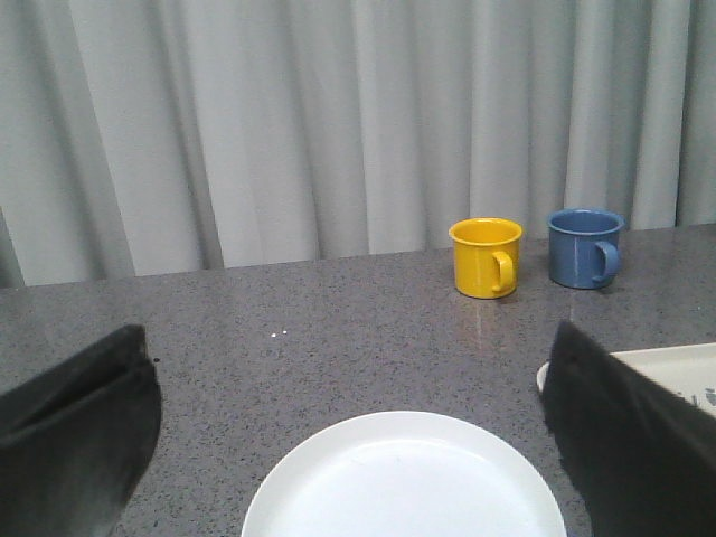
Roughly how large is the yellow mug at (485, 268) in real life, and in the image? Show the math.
Actual span ≈ 9.3 cm
Edge pixels: (485, 217), (485, 298)
Span in pixels = 298 - 217 = 81 px
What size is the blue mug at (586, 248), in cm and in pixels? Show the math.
Actual span ≈ 9.2 cm
Edge pixels: (586, 208), (586, 288)
Span in pixels = 288 - 208 = 80 px
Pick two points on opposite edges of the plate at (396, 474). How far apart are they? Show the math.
Actual span ≈ 17.4 cm
Edge pixels: (269, 474), (539, 474)
Span in pixels = 539 - 269 = 270 px
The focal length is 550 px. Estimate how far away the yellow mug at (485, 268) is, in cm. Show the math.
Distance from the camera = focal length · actual span / span in pixels = 550 · 9.3 / 81 = 63.1 cm
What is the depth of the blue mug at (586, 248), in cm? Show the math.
Distance from the camera = focal length · actual span / span in pixels = 550 · 9.2 / 80 = 63.2 cm
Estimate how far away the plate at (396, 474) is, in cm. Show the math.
Distance from the camera = focal length · actual span / span in pixels = 550 · 17.4 / 270 = 35.4 cm
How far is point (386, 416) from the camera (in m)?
0.409
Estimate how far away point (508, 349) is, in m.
0.503
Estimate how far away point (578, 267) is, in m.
0.586
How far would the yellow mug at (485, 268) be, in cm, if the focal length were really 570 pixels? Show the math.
Distance from the camera = focal length · actual span / span in pixels = 570 · 9.3 / 81 = 65.4 cm
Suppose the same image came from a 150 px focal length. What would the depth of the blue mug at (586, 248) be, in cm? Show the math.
Distance from the camera = focal length · actual span / span in pixels = 150 · 9.2 / 80 = 17.2 cm
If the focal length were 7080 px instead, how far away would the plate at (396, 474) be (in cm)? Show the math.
Distance from the camera = focal length · actual span / span in pixels = 7080 · 17.4 / 270 = 456.3 cm
